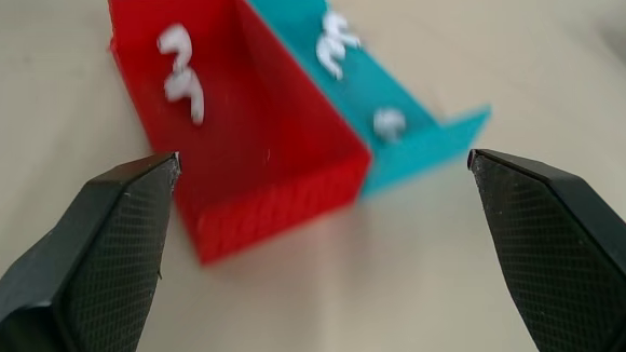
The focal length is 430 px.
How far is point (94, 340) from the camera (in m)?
0.061
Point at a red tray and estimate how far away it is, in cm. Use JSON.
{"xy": [272, 109], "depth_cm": 24.4}
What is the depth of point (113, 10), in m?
0.229
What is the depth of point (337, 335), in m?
0.168
